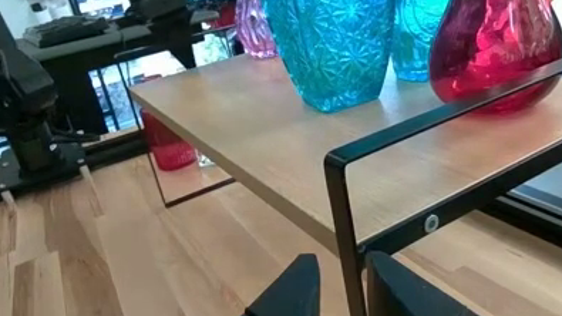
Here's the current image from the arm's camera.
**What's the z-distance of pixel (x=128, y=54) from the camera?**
1.099 metres.

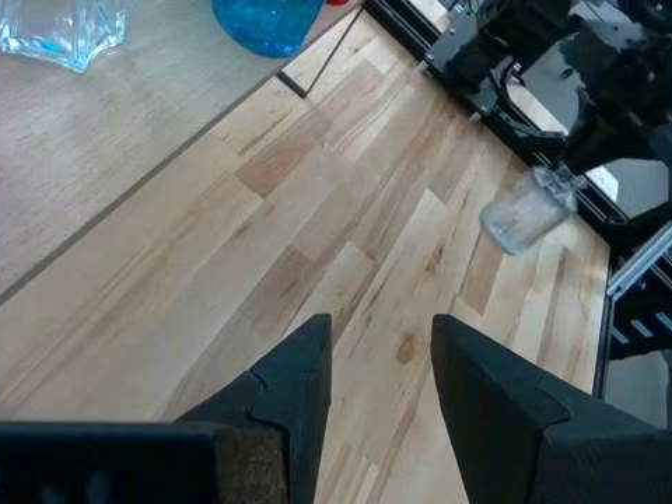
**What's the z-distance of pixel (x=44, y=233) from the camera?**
0.192 metres.

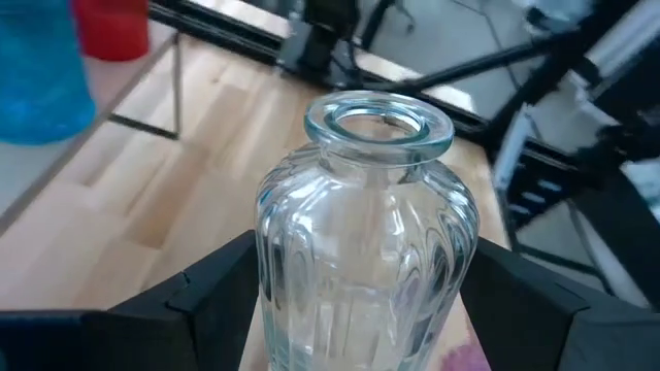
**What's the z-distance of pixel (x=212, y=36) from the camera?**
0.560 metres.

